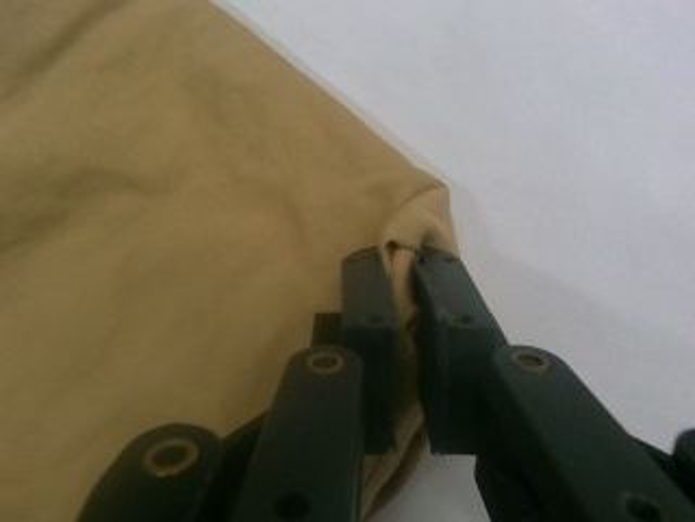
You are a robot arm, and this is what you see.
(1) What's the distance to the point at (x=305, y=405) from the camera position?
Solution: ~2.4 inches
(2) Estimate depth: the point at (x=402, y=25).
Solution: ~5.6 inches
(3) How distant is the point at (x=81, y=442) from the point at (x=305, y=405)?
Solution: ~1.8 inches
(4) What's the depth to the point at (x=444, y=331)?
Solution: ~2.9 inches
